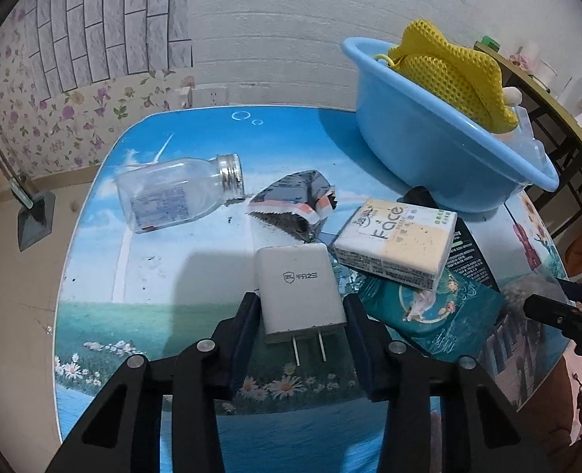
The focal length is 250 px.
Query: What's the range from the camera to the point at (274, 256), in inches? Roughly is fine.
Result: Approx. 5 inches
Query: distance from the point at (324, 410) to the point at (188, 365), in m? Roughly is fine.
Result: Approx. 0.08 meters
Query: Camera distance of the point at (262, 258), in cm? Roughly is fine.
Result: Approx. 12 centimeters
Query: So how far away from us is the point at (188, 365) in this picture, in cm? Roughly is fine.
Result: Approx. 6 centimeters
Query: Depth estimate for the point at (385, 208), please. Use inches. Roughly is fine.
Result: Approx. 6 inches
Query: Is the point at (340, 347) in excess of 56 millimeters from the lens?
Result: Yep
